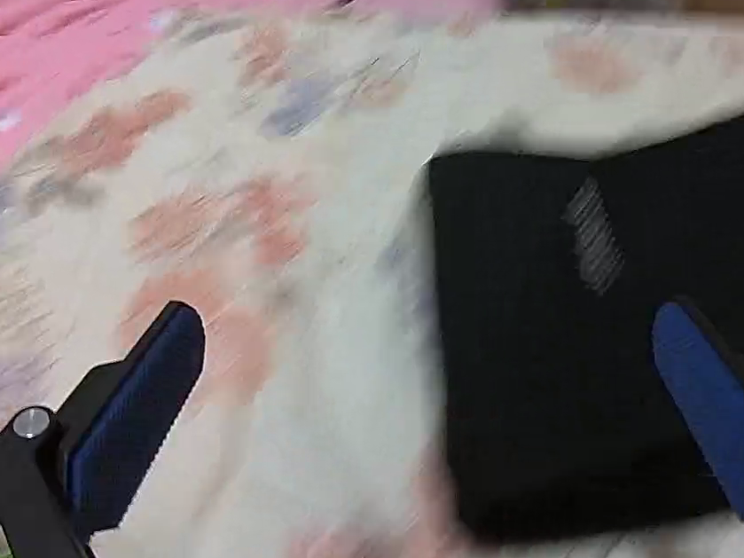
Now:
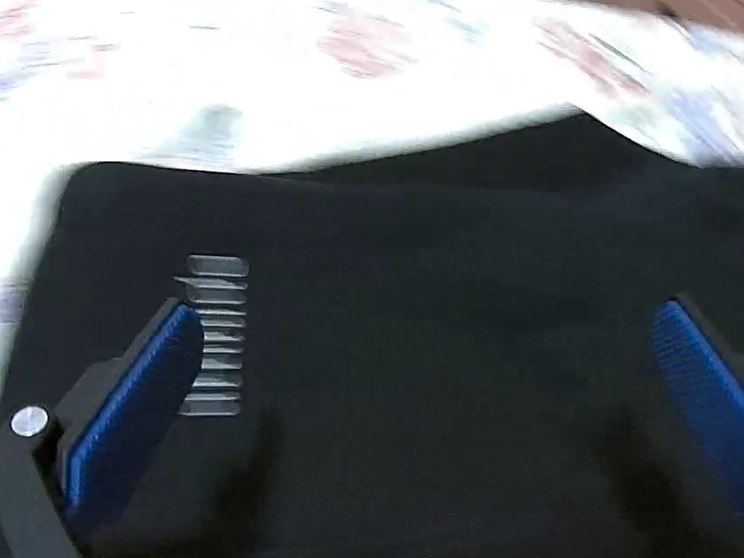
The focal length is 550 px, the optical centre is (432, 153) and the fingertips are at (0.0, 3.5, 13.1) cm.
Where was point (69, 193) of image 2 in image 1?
[435, 181]
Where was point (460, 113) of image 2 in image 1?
[679, 109]
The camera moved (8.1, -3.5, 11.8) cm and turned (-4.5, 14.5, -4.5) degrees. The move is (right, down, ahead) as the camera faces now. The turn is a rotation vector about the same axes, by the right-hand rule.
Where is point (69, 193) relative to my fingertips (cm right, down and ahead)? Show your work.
Same point in image 1: (435, 181)
Lens distortion: too large to triangulate
Depth ≈ 19.8 cm
Right of the camera ≈ -15.5 cm
Down from the camera ≈ 1.7 cm
Offset = (right, down, depth) - fingertips = (-15.5, 1.7, 19.8) - (0.0, 3.5, 13.1) = (-15.5, -1.8, 6.7) cm
Would the fingertips close on that exact spot? no
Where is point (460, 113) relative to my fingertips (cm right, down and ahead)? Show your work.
Same point in image 1: (679, 109)
Lens distortion: too large to triangulate
Depth ≈ 35.9 cm
Right of the camera = (x - centre x) × depth / focal length = (460 - 432) × 35.9 / 550 = 1.8 cm
Down from the camera = (y - centre y) × depth / focal length = (113 - 153) × 35.9 / 550 = -2.6 cm
Offset = (right, down, depth) - fingertips = (1.8, -2.6, 35.9) - (0.0, 3.5, 13.1) = (1.8, -6.1, 22.8) cm
Would the fingertips close on that exact spot? no
